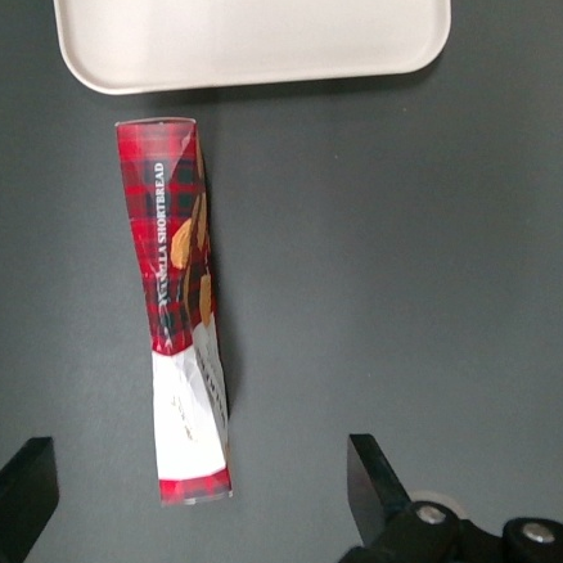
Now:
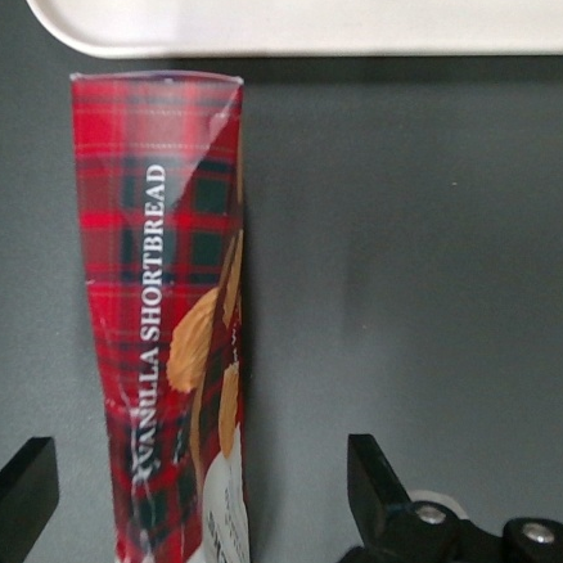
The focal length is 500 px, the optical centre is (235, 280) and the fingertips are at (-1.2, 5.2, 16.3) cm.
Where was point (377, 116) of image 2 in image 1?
[285, 118]
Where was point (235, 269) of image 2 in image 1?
[202, 215]
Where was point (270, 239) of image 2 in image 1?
[224, 198]
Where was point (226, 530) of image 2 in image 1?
[208, 365]
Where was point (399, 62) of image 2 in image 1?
[296, 84]
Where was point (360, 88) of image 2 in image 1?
[273, 101]
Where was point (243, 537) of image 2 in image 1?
[221, 380]
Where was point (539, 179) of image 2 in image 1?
[389, 150]
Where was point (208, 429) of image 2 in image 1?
[194, 307]
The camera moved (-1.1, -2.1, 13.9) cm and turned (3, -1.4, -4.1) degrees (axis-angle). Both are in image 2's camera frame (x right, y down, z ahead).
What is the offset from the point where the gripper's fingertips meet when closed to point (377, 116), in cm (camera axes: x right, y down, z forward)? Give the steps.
Same point in image 1: (285, 118)
Lens distortion: small
Corrected for the turn = (285, 118) rotated by (-3, 1.4, 4.1) degrees = (307, 150)
Parallax in x = 307 - 377 = -70 px
Pixels from centre = 307 - 235 = 72 px
Depth = (focal length * move right - pixels from centre * move ahead) / parallax = (500 * (-1.1) - 72 * 13.9) / (-70) = (-550 - 1000.8) / (-70) = -1550.8 / (-70) = 22.2 cm
Right of the camera = (x - centre x) * depth / focal length = (377 - 235) * 22.2 / 500 = 6.3 cm
Down from the camera = (y - centre y) * depth / focal length = (116 - 280) * 22.2 / 500 = -7.3 cm
From the fingertips = (right, down, depth) - fingertips = (6.3, -7.3, 22.2) - (-1.2, 5.2, 16.3) = (7.5, -12.5, 5.9) cm
Between the fingers? no
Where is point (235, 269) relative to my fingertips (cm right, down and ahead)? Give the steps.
Same point in image 1: (202, 215)
Lens distortion: small
Corrected for the turn = (202, 215) rotated by (-3, 1.4, 4.1) degrees = (218, 240)
Parallax in y = 240 - 269 = -29 px
Pixels from centre = 240 - 280 = -40 px
Depth = (focal length * move down - pixels from centre * move ahead) / parallax = (500 * (-2.1) - (-40) * 13.9) / (-29) = (-1050 - (-556)) / (-29) = -494 / (-29) = 17.0 cm
Right of the camera = (x - centre x) * depth / focal length = (235 - 235) * 17.0 / 500 = 0.0 cm
Down from the camera = (y - centre y) * depth / focal length = (269 - 280) * 17.0 / 500 = -0.4 cm
From the fingertips = (right, down, depth) - fingertips = (0.0, -0.4, 17.0) - (-1.2, 5.2, 16.3) = (1.2, -5.6, 0.7) cm
Between the fingers? no
